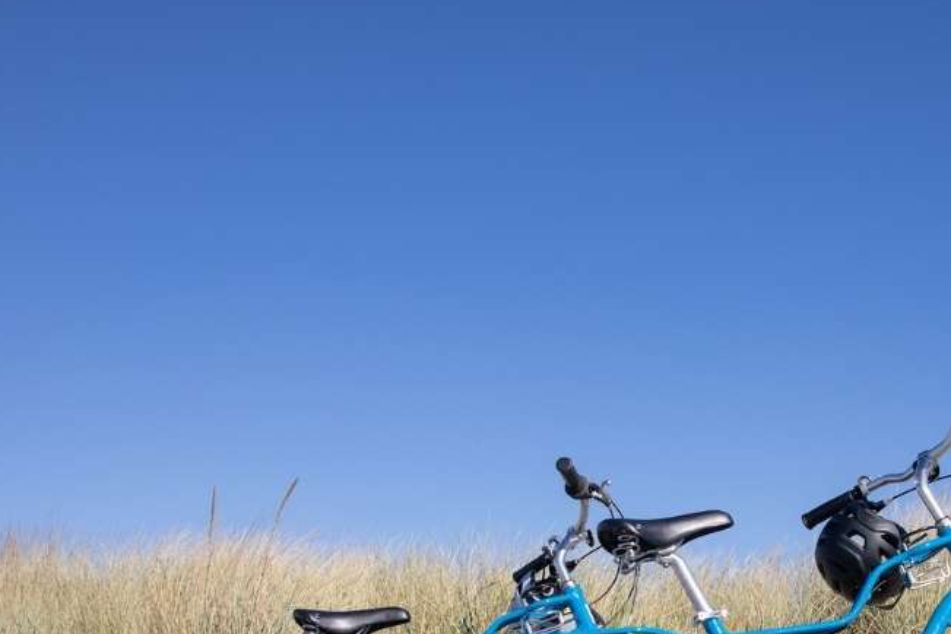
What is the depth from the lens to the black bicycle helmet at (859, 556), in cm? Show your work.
Edge pixels: (872, 503), (873, 603)
True span across the view: about 30.8 cm
Span in the image = sqrt((873 - 872)^2 + (603 - 503)^2) = 100 px
Focal length: about 1300 px
Distance from the camera = focal length * true span / span in the image = 1300 * 30.8 / 100 = 400.4 cm
